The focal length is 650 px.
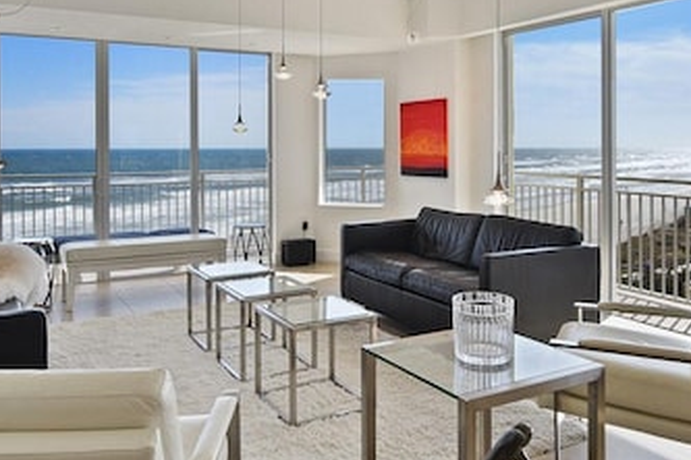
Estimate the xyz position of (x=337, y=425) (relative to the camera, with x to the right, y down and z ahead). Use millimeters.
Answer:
(-42, 894, 3151)

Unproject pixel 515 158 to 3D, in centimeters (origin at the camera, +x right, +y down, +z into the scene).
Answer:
(155, -67, 589)

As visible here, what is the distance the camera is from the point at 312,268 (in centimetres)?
700

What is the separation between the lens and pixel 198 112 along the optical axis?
6550 millimetres

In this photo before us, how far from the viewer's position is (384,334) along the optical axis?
4673 mm

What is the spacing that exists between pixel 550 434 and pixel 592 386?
105 centimetres

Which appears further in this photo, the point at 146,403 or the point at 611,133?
the point at 611,133

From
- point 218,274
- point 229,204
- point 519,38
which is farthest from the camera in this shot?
point 229,204

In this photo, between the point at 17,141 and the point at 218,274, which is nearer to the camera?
the point at 218,274

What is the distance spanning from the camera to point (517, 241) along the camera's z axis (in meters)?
4.56

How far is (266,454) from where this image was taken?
2.87 m

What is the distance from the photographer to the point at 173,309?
5.20m

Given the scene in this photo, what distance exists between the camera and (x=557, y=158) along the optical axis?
18.2ft

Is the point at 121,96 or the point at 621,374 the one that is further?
the point at 121,96

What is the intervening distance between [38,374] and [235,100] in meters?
5.67

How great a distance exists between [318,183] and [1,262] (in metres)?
3.65

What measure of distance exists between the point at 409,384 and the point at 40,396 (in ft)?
8.08

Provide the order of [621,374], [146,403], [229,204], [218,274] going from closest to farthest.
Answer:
[146,403], [621,374], [218,274], [229,204]

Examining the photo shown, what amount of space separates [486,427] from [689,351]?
0.88m

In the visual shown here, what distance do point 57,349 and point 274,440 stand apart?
198cm

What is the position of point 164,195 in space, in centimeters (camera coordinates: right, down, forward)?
(-190, -38, 676)

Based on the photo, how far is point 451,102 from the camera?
6.13 metres

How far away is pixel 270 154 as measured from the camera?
696 cm
